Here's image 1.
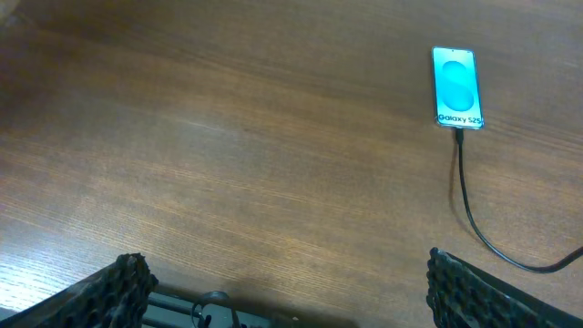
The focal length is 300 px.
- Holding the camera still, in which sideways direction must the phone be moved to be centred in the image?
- Left.
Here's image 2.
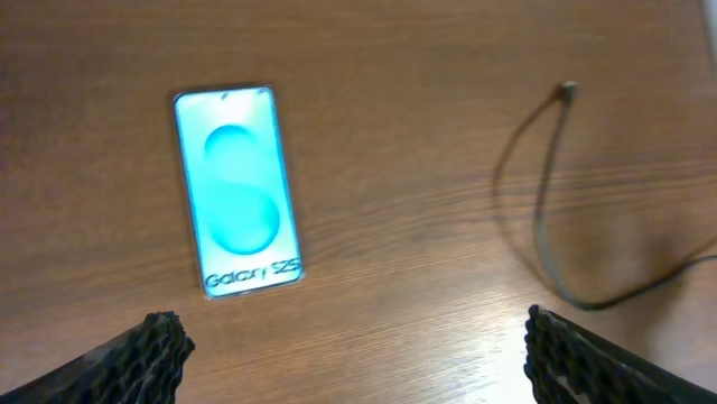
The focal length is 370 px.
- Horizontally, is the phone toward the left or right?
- Left.
